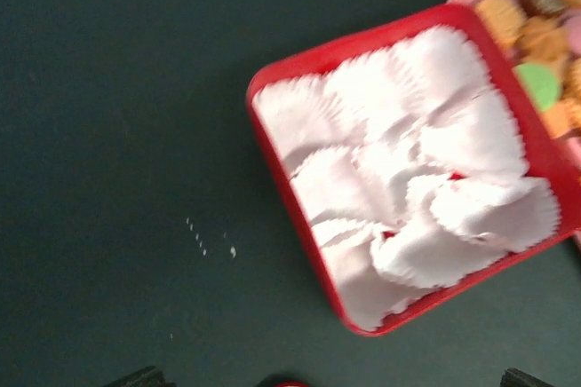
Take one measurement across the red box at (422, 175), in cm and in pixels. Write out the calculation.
Physical size ≈ 18.8 cm
Edge pixels: (348, 35), (478, 282)
Size in pixels = √((478 − 348)² + (282 − 35)²) = 279 px
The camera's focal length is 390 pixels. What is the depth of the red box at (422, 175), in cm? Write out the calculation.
Depth = focal length × physical size / size in pixels = 390 × 18.8 / 279 = 26.3 cm
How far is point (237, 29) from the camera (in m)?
0.32
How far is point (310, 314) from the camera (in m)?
0.27
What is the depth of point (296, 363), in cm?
26.4
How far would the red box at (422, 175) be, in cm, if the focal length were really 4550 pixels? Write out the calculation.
Depth = focal length × physical size / size in pixels = 4550 × 18.8 / 279 = 306.6 cm
